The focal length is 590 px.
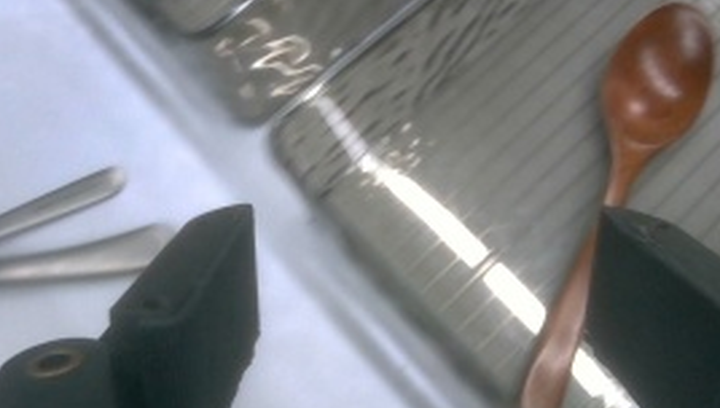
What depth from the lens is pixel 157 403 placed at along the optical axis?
68 mm

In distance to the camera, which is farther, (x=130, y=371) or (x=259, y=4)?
(x=259, y=4)

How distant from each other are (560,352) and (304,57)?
16.6 centimetres

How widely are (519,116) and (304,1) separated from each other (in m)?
0.113

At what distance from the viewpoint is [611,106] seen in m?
0.236

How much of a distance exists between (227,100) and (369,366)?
13.2cm

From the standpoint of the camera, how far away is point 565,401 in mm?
220

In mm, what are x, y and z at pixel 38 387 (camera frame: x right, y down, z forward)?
(-34, 19, 62)

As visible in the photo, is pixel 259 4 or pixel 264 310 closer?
pixel 264 310

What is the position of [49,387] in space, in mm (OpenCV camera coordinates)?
(-33, 19, 62)

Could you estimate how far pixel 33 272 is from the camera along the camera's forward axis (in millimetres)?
247

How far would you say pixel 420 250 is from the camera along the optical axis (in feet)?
0.785

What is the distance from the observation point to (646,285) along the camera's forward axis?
0.083 m

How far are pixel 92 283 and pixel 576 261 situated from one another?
200mm

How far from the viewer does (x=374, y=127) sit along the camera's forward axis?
25.5 cm

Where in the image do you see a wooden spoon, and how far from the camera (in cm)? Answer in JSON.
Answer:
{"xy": [616, 178], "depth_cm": 23.7}

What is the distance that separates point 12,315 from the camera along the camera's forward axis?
0.802ft
